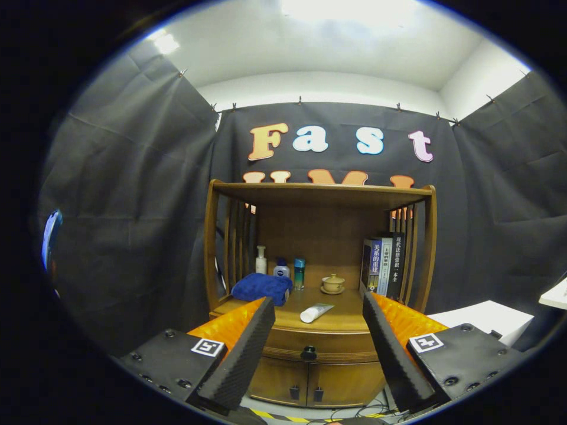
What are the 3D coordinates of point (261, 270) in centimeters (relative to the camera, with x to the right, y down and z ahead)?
(-9.5, 26.2, 74.3)

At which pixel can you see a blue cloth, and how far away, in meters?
(261, 287), 0.577 meters

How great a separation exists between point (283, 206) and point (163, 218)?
0.666 meters

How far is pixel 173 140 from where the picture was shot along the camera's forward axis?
39.07 inches

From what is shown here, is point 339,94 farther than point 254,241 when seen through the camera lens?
Yes

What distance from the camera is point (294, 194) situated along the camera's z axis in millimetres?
525

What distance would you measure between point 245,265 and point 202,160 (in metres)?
0.989

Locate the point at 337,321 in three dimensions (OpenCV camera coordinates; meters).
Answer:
(0.130, 0.333, 0.423)

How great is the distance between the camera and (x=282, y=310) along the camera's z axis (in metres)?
0.505

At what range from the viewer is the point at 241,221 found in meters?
0.671

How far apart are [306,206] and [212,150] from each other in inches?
41.35

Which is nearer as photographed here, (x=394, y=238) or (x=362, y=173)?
(x=394, y=238)

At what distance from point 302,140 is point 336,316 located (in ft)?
4.017

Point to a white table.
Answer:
(486, 318)

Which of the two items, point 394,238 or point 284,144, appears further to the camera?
point 284,144

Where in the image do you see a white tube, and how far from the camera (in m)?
(316, 313), 0.434 m

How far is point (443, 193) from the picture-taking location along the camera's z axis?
958mm

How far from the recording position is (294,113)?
4.417 ft

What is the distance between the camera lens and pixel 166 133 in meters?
0.917

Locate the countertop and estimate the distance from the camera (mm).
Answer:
[342,321], 415 mm

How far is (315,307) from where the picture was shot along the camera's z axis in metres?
0.464

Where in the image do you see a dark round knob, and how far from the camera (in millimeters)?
(308, 352), 348 millimeters

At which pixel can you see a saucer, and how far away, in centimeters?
(333, 293), 62.9 centimeters
